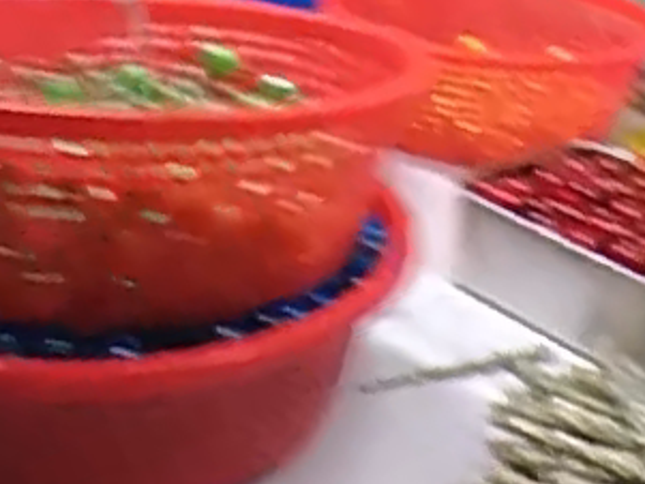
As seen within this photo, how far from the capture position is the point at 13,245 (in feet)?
2.164

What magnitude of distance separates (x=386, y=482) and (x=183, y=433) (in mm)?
138

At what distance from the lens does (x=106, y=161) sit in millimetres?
623

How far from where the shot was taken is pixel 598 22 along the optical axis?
1.316 meters

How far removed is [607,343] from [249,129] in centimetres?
38.7

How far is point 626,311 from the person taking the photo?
89.0cm

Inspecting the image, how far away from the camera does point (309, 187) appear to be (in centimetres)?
68.7

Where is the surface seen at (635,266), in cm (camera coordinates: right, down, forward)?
(22.0, 1.8, 86.0)

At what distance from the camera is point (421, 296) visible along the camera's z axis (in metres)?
0.974

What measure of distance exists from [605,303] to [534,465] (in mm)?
221

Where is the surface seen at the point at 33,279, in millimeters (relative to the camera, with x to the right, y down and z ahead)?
(-144, 18, 670)

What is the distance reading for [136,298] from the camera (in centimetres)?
66.9

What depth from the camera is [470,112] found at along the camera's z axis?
118.3 centimetres

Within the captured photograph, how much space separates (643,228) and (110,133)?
1.514 feet

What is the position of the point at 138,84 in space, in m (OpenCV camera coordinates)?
(-0.127, -0.111, 0.907)

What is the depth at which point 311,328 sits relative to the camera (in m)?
0.680
